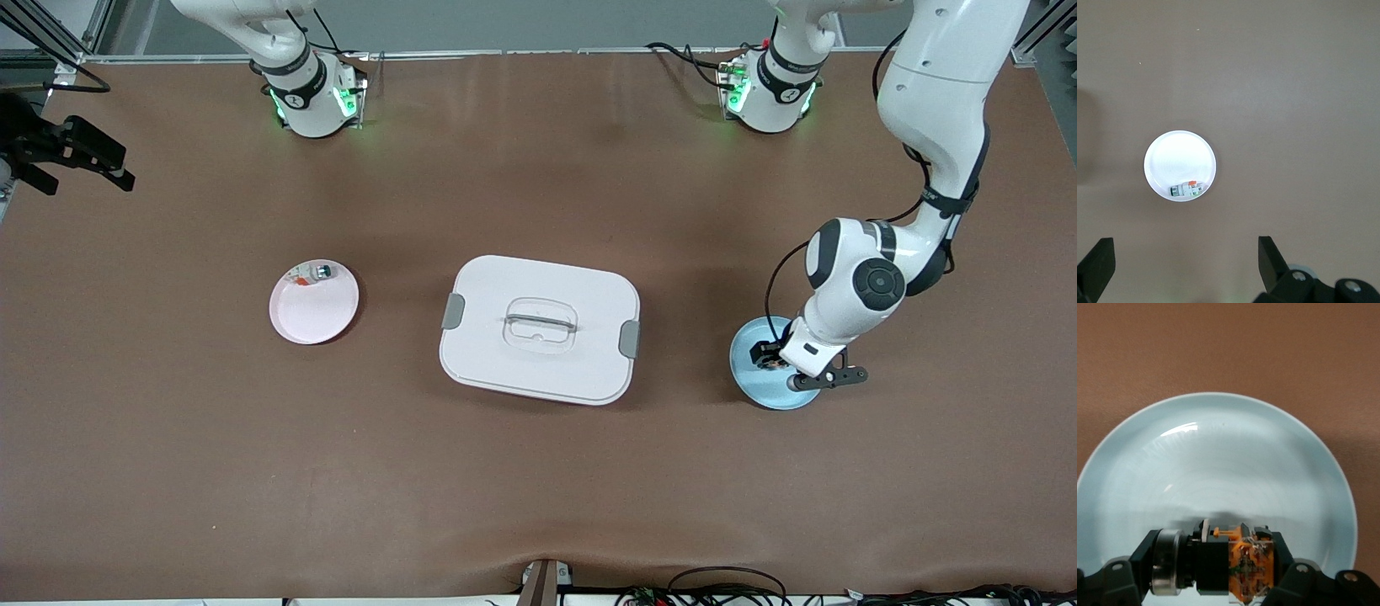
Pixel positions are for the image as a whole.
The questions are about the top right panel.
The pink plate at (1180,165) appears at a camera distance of 63.9 centimeters.
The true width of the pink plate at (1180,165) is 18.6 centimeters.
